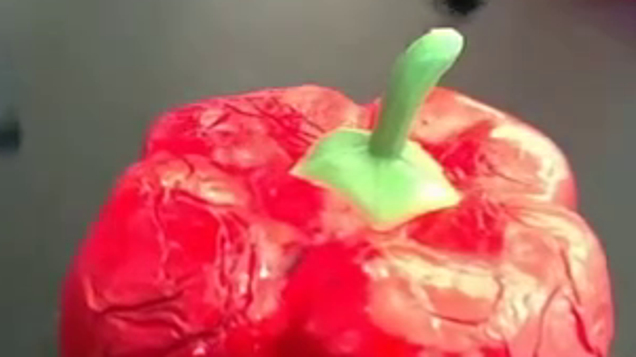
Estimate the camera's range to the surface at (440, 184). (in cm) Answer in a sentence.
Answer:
The surface at (440, 184) lies at roughly 9.0 cm from the camera.
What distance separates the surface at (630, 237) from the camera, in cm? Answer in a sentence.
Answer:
The estimated depth of the surface at (630, 237) from the camera is 18.7 cm.
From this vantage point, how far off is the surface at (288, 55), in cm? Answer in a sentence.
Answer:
The camera is separated from the surface at (288, 55) by 24.0 cm.
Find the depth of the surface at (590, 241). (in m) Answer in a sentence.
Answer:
The distance between the lens and the surface at (590, 241) is 0.082 m.
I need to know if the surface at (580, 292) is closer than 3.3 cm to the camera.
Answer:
No
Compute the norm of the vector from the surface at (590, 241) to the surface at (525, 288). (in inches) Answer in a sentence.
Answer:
A string stretched from the surface at (590, 241) to the surface at (525, 288) would measure 0.6 in.
